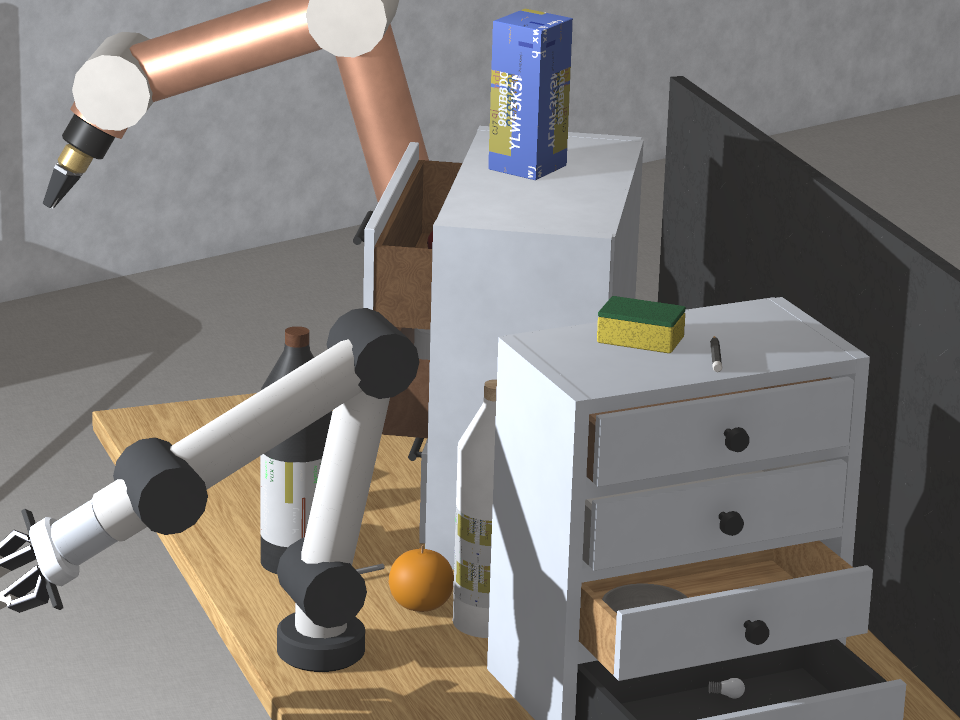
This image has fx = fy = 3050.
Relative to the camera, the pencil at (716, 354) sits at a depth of 3.4 metres.
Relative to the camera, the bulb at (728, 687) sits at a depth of 3.5 metres.
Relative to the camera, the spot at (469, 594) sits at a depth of 3.6 metres.
